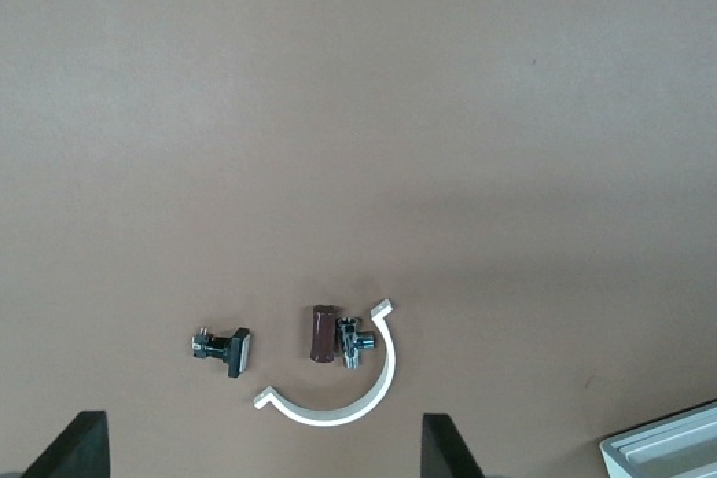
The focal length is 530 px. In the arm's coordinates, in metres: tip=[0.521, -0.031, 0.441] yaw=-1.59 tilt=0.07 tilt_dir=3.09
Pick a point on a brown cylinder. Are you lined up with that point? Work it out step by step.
Brown cylinder: at (323, 312)
Spot straight below the gripper: (290, 236)
Gap right in the picture ≈ 0.036 m
Gap up in the picture ≈ -0.083 m
Picture right, in the arm's axes = (cos(yaw), sin(yaw)) = (cos(-1.59), sin(-1.59)) = (-0.019, -1.000)
Picture up, in the arm's axes = (-sin(yaw), cos(yaw)) = (1.000, -0.019)
Move = gap right · picture right + gap up · picture up = 0.036 · (-0.019, -1.000) + (-0.083) · (1.000, -0.019) = (-0.084, -0.034) m
Target = tip + move = (0.521, -0.031) + (-0.084, -0.034) = (0.437, -0.065) m
Length of the move = √((-0.084)² + (-0.034)²) = 0.091 m
Lined up (within 0.02 m)? 0.091 ≥ 0.02, so no
